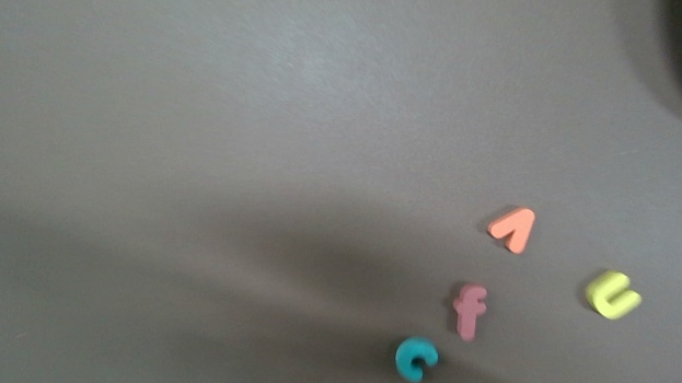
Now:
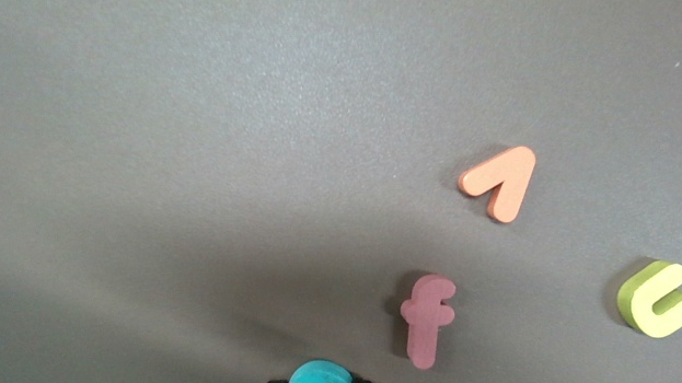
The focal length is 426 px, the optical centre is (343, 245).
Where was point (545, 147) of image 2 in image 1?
[541, 208]
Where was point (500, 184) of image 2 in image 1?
[513, 231]
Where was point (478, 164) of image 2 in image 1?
[500, 219]
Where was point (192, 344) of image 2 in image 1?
[327, 328]
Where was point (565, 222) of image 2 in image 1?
[554, 250]
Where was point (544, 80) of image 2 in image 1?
[540, 166]
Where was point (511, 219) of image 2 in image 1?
[520, 250]
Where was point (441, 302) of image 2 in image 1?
[478, 301]
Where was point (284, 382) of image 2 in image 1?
[382, 349]
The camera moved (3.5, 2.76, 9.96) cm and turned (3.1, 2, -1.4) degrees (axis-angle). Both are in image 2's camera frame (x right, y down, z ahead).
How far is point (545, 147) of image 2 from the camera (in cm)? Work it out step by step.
Match in image 1: (541, 208)
Lens distortion: small
With the camera's turn undone = (541, 208) rotated by (-3.1, -2, 1.4) degrees = (523, 236)
Parallax in y = 236 - 147 = 89 px
Pixels from centre = 236 - 245 = -9 px
Depth = (focal length * move down - pixels from centre * move ahead) / parallax = (426 * 2.76 - (-9) * 9.96) / 89 = (1175.76 - (-89.64)) / 89 = 1265.4 / 89 = 14.2 cm
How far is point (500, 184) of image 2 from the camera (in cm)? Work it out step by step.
Match in image 1: (513, 231)
Lens distortion: small
With the camera's turn undone = (513, 231) rotated by (-3.1, -2, 1.4) degrees = (496, 258)
Parallax in y = 258 - 184 = 74 px
Pixels from centre = 258 - 245 = 13 px
Depth = (focal length * move down - pixels from centre * move ahead) / parallax = (426 * 2.76 - 13 * 9.96) / 74 = (1175.76 - 129.48) / 74 = 1046.28 / 74 = 14.1 cm
